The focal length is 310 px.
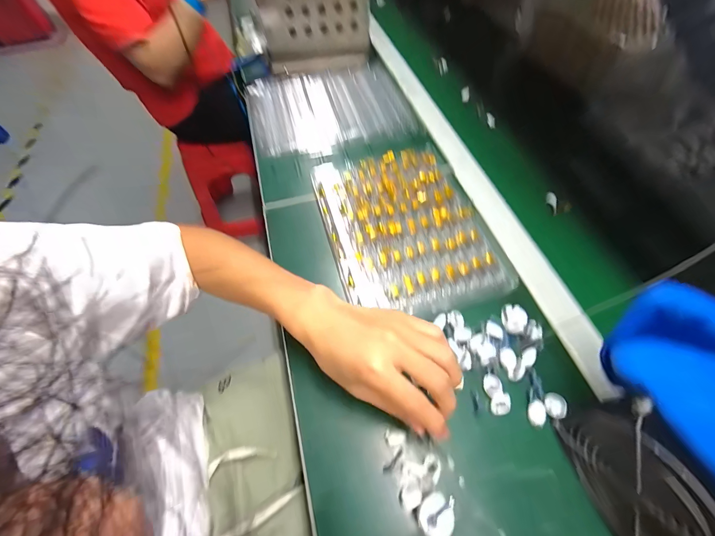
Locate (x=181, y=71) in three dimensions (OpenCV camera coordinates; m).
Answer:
(-0.472, -0.525, 0.837)

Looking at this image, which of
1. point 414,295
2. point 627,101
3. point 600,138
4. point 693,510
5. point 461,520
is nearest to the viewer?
point 693,510

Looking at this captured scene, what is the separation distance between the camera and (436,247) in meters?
0.392

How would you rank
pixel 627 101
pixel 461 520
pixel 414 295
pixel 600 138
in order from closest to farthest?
1. pixel 461 520
2. pixel 414 295
3. pixel 627 101
4. pixel 600 138

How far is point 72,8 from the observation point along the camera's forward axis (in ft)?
2.290

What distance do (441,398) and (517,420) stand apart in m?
0.117

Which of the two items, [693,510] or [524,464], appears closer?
[693,510]

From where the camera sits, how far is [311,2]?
21.84 inches

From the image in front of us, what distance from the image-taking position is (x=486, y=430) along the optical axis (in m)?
0.296

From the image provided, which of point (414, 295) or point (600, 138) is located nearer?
point (414, 295)

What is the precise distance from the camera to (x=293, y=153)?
0.481 meters

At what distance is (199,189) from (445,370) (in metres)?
1.242

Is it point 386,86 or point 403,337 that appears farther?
point 386,86

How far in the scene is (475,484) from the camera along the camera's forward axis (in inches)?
10.86

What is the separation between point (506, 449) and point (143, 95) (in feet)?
3.909

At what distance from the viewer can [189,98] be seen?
0.923 m

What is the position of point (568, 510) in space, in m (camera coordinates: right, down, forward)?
(0.175, 0.201, 0.259)

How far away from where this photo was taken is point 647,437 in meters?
0.203

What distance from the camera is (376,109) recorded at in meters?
0.695

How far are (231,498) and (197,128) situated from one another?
103.5 centimetres

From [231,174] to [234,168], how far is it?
22 mm

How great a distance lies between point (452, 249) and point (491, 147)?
0.797 metres

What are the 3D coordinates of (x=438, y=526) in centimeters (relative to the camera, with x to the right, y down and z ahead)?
(6.3, 20.0, 24.2)
